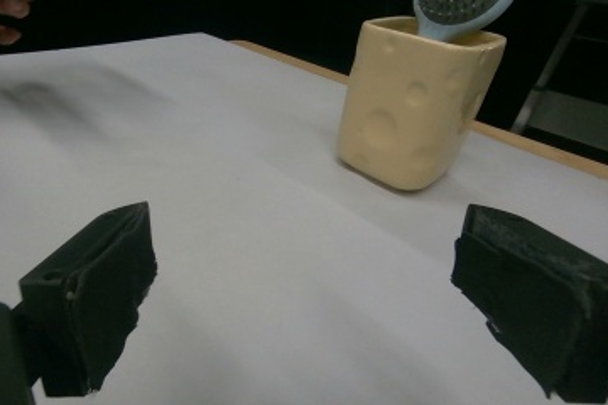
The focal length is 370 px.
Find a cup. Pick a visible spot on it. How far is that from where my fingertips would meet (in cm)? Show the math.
Where the fingertips would meet: pixel (295, 223), depth ≈ 11.2 cm
Cup: pixel (416, 105), depth ≈ 24.4 cm
Ahead = object depth - fingertip depth = 24.4 - 11.2 = 13.2 cm
Right of the fingertips ≈ 9.1 cm
Down from the fingertips ≈ -7.1 cm
Distance = sqrt(ahead^2 + right^2 + down^2) = sqrt(13.2^2 + 9.1^2 + (-7.1)^2) = 17.5 cm
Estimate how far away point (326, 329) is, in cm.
18.1
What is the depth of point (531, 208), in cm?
28.5
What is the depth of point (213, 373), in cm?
15.9
